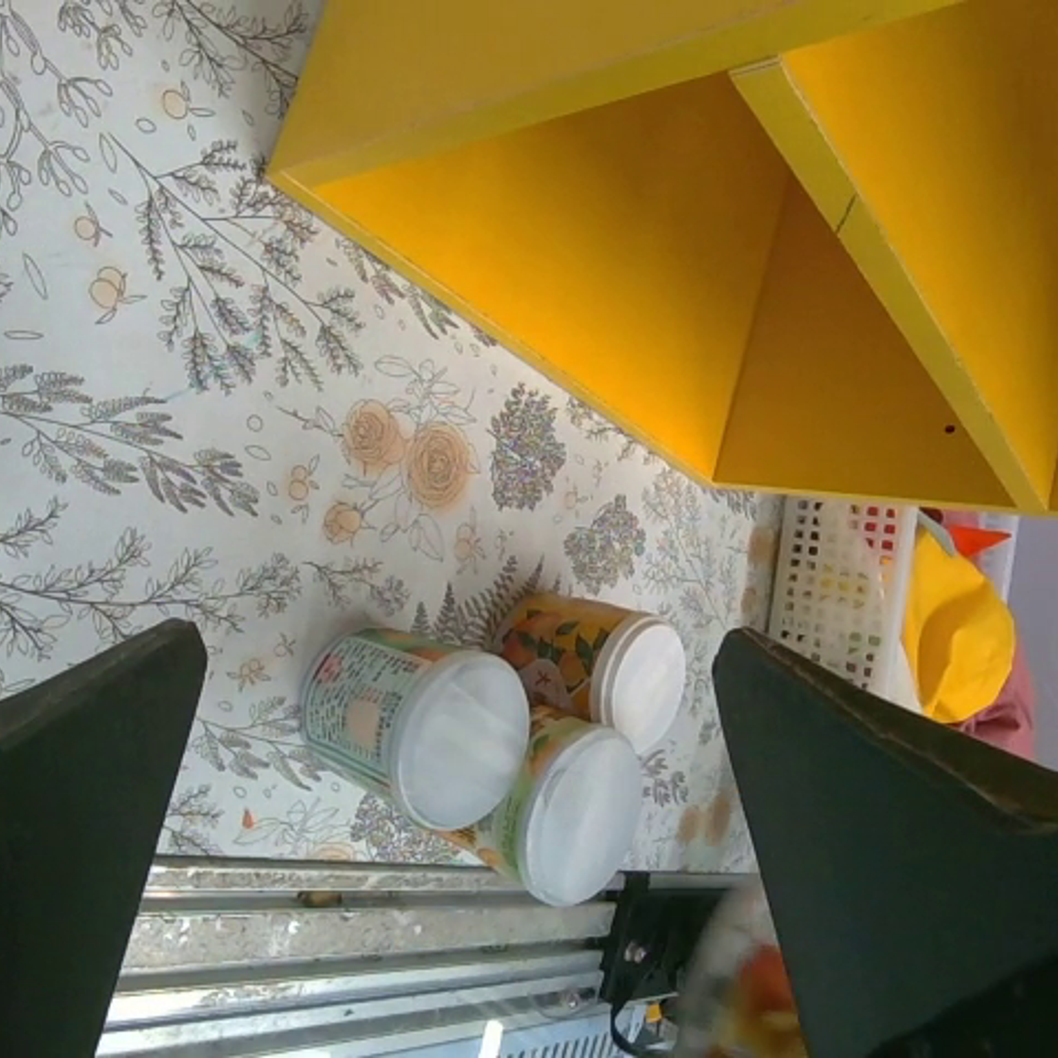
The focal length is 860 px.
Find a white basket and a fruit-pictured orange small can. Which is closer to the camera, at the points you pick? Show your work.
White basket: pixel (845, 552), depth ≈ 57.9 cm
Fruit-pictured orange small can: pixel (605, 662), depth ≈ 38.2 cm
Depths: 38.2 < 57.9
Closer: fruit-pictured orange small can
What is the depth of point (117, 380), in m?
0.284
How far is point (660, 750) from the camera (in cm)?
55.7
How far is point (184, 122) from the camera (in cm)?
28.9
